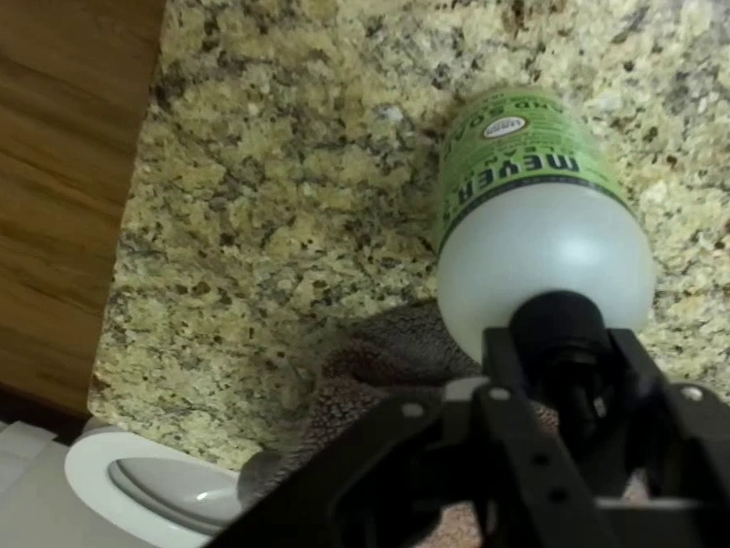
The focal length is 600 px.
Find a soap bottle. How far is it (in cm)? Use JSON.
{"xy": [540, 234], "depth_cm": 16.7}
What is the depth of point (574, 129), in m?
0.218
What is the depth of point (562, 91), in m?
0.262
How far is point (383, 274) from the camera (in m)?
0.319
